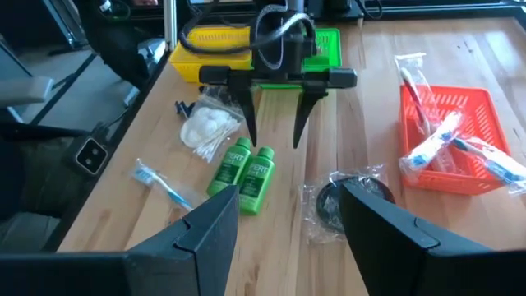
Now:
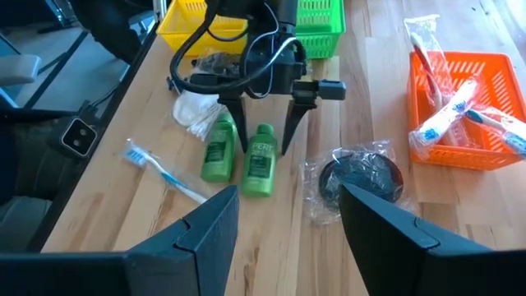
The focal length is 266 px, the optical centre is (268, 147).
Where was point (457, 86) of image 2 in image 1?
[444, 117]
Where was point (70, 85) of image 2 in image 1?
[75, 104]
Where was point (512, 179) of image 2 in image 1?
[496, 204]
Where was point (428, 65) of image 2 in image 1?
[417, 97]
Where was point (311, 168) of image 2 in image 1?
[309, 190]
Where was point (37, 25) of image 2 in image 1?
[48, 47]
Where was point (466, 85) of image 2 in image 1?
[452, 116]
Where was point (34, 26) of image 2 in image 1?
[45, 48]
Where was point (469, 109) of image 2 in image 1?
[455, 138]
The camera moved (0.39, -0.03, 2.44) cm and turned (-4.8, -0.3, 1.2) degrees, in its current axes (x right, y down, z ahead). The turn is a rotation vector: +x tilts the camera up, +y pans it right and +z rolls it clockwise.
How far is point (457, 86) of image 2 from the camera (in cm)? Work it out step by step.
In image 1: (444, 117)
Lens distortion: small
With the camera's turn undone = (444, 117) rotated by (4.8, 0.3, -1.2) degrees = (448, 90)
Shift in x = 448 − 457 = -9 px, too small to triangulate
Depth ≈ 36.2 cm
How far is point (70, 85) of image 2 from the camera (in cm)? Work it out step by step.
In image 1: (75, 104)
Lens distortion: small
With the camera's turn undone = (75, 104) rotated by (4.8, 0.3, -1.2) degrees = (73, 85)
Shift in x = 73 − 70 = 3 px, too small to triangulate
Depth ≈ 175.5 cm
